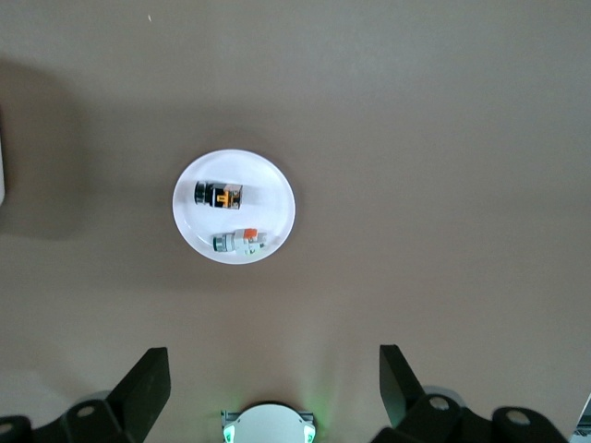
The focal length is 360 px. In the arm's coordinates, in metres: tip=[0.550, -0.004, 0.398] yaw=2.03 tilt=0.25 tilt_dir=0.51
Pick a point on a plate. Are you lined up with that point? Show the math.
Plate: pixel (268, 205)
Going straight down, the gripper lands at: (284, 166)
Offset right in the picture ≈ -0.026 m
Offset up in the picture ≈ -0.059 m
Picture right, in the arm's axes = (cos(yaw), sin(yaw)) = (cos(2.03), sin(2.03)) = (-0.443, 0.896)
Picture up, in the arm's axes = (-sin(yaw), cos(yaw)) = (-0.896, -0.443)
Move = offset right * picture right + offset up * picture up = -0.026 * (-0.443, 0.896) + (-0.059) * (-0.896, -0.443) = (0.064, 0.003) m
Goal = tip + move = (0.550, -0.004) + (0.064, 0.003) = (0.614, -0.001) m
Length of the move = sqrt(0.064^2 + 0.003^2) = 0.064 m
Lined up (within 0.02 m)? 0.064 >= 0.02, so no
